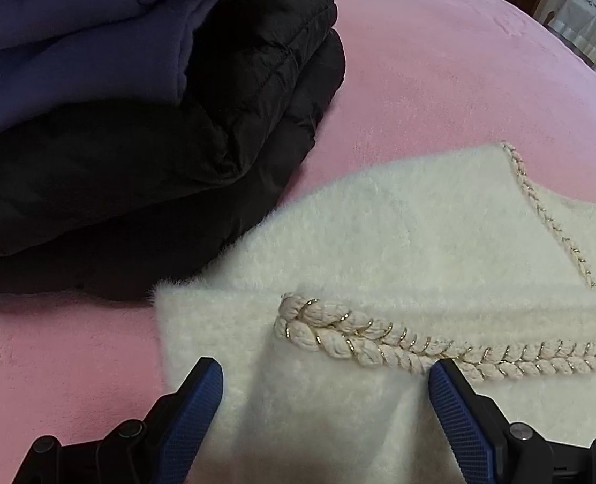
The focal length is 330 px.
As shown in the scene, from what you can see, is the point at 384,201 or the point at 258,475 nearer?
the point at 258,475

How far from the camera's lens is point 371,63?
0.332m

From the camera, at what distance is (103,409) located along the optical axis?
0.125 m

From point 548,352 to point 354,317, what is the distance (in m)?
0.103

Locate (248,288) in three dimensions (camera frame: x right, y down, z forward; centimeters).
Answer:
(-2.3, 2.1, 15.0)

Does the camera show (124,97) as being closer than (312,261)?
Yes

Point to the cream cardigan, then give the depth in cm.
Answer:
[409, 247], 16.0 cm

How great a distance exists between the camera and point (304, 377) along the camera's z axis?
0.118 metres

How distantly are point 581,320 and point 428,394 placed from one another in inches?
4.29

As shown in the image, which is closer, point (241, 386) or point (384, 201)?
point (241, 386)

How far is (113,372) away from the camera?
0.448 ft

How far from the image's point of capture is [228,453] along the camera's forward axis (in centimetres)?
11.0

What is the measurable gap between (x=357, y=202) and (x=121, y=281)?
0.129 m

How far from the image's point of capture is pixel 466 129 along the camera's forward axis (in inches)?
10.82

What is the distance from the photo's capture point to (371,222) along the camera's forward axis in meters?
0.169

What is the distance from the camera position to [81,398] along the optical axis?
0.413 ft

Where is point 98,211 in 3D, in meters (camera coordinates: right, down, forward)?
(-0.079, -0.014, 0.114)

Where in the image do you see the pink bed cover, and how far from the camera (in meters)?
[404,54], 0.363 meters

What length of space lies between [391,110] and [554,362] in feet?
0.789
